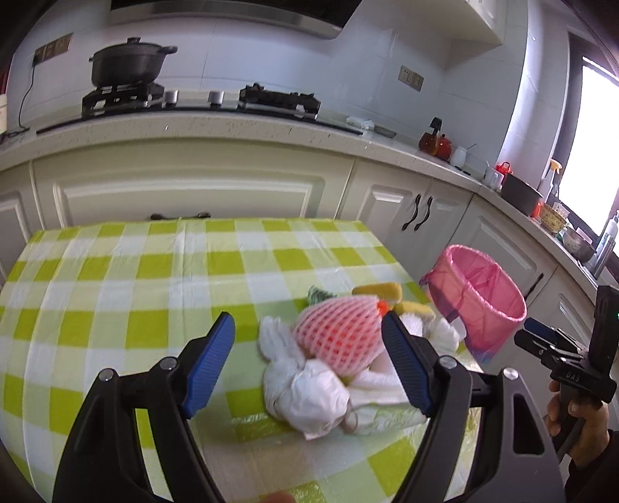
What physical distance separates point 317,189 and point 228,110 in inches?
10.23

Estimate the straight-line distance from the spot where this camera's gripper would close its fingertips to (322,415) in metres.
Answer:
0.091

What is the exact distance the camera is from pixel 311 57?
2.420 feet

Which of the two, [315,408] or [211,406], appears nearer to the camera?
[315,408]

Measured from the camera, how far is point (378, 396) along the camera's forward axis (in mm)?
187

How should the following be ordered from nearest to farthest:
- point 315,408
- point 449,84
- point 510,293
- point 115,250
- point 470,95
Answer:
point 315,408 < point 115,250 < point 510,293 < point 470,95 < point 449,84

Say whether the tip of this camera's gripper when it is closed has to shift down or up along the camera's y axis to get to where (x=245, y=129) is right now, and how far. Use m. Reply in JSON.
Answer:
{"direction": "up", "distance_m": 0.246}

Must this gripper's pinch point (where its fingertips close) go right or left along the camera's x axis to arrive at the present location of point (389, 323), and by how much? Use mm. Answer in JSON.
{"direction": "right", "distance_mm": 39}

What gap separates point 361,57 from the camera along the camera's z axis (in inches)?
31.15

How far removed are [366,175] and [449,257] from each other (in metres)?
0.272

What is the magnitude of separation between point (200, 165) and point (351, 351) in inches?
15.44

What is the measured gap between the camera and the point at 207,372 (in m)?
0.080

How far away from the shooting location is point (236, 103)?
0.516 metres

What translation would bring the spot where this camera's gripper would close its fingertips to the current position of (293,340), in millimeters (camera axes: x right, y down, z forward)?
(-15, 50, 97)

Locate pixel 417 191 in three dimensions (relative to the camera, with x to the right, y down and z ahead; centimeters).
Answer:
(32.3, -18.8, 63.9)

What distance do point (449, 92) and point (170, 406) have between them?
153.6cm

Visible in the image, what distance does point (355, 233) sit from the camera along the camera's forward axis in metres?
0.534

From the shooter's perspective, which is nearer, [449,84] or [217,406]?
[217,406]

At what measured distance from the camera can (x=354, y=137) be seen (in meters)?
0.447

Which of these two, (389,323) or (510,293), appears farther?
(510,293)

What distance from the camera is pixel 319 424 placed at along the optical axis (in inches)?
5.97

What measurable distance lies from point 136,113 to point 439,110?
1.402 meters

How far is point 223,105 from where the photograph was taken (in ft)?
1.356

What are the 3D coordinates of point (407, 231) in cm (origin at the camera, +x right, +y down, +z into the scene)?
(32.6, -7.8, 73.8)

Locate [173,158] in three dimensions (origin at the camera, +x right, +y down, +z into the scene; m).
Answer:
(-0.242, -0.173, 0.353)

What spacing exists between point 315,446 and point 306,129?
465mm

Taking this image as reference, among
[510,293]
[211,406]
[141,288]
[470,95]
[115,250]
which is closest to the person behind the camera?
[211,406]
